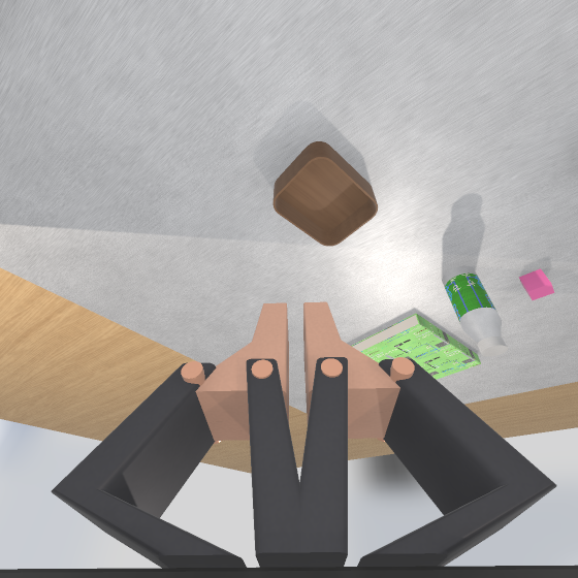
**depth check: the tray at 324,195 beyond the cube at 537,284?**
nope

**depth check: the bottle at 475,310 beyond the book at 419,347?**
nope

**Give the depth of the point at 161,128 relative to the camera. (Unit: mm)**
approximately 305 millimeters

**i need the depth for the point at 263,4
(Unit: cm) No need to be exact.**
approximately 24 centimeters

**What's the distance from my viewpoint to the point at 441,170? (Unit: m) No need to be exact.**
approximately 0.34 meters

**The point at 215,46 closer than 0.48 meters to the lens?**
yep

